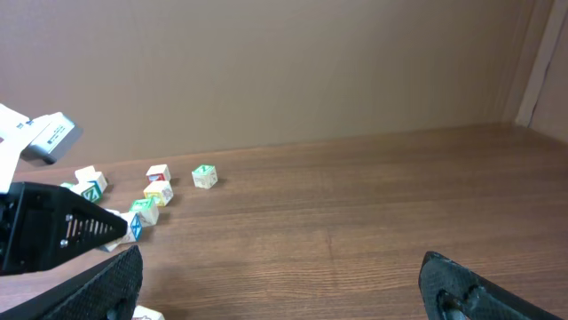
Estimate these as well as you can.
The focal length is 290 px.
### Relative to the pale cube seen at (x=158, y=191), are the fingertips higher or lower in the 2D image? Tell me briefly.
In the 2D image, the fingertips appear lower than the pale cube seen at (x=158, y=191).

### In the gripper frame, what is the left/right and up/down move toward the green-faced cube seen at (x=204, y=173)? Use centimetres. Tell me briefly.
Shift 13.2 cm to the left and 15.2 cm down.

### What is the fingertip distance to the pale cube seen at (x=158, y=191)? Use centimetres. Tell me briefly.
Around 40.0 cm to the pale cube seen at (x=158, y=191).

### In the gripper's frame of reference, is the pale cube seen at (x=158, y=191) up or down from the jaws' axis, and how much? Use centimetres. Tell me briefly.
The gripper should go 16.0 cm down.

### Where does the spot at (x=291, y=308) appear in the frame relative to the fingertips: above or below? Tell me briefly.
In the frame, the spot at (x=291, y=308) is below the fingertips.

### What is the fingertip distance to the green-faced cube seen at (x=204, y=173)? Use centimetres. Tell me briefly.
Around 41.1 cm to the green-faced cube seen at (x=204, y=173).

